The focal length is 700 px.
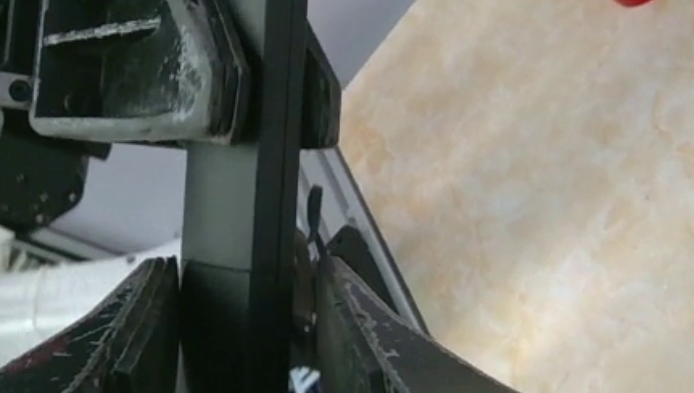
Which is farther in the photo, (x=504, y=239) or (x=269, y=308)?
(x=504, y=239)

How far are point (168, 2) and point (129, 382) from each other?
74 millimetres

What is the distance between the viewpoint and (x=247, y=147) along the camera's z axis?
0.406 feet

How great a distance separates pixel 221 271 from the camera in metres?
0.127

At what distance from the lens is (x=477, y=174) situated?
506mm

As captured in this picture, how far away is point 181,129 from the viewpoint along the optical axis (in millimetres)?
124

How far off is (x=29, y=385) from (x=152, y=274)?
4.8 cm

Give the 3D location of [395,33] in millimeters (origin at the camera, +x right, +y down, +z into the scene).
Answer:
(42, -150, 643)

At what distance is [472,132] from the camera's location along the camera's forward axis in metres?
0.524

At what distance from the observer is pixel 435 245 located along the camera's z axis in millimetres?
511

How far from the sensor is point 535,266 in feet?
1.448

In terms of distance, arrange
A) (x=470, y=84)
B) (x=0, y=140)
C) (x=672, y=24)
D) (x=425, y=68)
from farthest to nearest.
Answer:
(x=425, y=68) > (x=470, y=84) > (x=672, y=24) > (x=0, y=140)

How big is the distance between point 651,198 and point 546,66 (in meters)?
0.131

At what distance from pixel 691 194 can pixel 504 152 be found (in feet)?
0.434

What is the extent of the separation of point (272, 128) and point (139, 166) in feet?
2.143

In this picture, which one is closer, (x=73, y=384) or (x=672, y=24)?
(x=73, y=384)

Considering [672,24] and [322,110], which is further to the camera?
[672,24]

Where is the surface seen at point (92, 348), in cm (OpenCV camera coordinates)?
(-3.4, 2.0, 9.0)

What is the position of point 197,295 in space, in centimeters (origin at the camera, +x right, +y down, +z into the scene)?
(-3.0, 1.9, 13.4)

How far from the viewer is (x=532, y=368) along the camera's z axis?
418 mm

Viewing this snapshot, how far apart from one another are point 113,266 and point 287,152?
35.3cm

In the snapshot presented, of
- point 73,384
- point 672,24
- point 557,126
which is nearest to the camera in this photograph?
point 73,384

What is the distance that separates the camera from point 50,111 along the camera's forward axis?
16.7 cm
